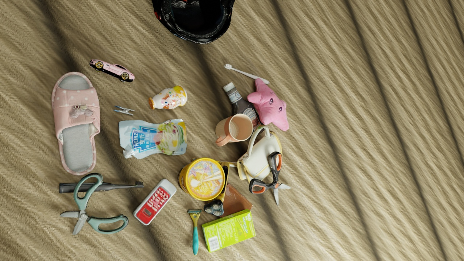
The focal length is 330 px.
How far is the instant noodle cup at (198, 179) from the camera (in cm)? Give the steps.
Edge pixels: (178, 179), (225, 179)
Physical span ≈ 13.7 cm
Apparent span = 225 - 178 = 47 px
Depth = focal length · physical span / apparent span = 330 · 13.7 / 47 = 96.2 cm
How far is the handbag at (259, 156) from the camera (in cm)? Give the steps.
Edge pixels: (272, 131), (243, 180)
Physical span ≈ 17.8 cm
Apparent span = √((272 - 243)² + (180 - 131)²) = 57 px
Depth = focal length · physical span / apparent span = 330 · 17.8 / 57 = 103.1 cm
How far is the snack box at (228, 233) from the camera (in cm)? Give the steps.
Edge pixels: (204, 238), (253, 221)
Physical span ≈ 15.7 cm
Apparent span = √((253 - 204)² + (238 - 221)²) = 52 px
Depth = focal length · physical span / apparent span = 330 · 15.7 / 52 = 99.6 cm
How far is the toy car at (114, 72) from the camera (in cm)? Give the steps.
Edge pixels: (90, 60), (134, 78)
Physical span ≈ 13.2 cm
Apparent span = √((134 - 90)² + (78 - 60)²) = 48 px
Depth = focal length · physical span / apparent span = 330 · 13.2 / 48 = 90.8 cm
